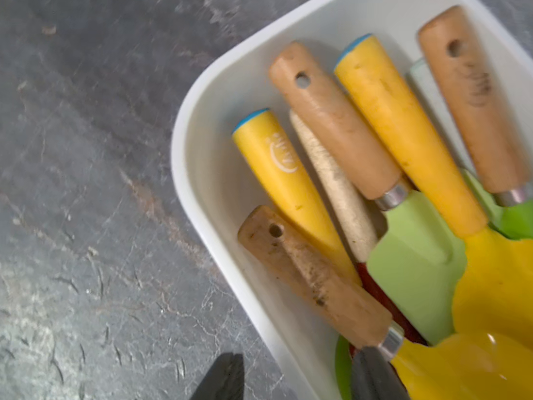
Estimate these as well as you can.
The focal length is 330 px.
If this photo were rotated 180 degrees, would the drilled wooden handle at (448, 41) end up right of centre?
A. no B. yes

A

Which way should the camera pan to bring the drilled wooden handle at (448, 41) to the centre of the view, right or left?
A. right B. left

A

